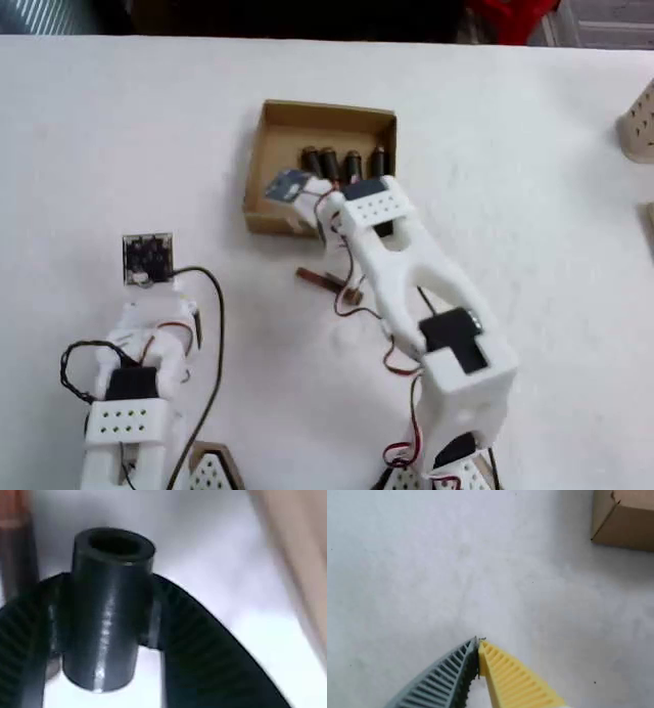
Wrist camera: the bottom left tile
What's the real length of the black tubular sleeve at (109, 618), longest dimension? 40 mm, roughly.
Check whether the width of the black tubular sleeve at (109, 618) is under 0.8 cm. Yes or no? no
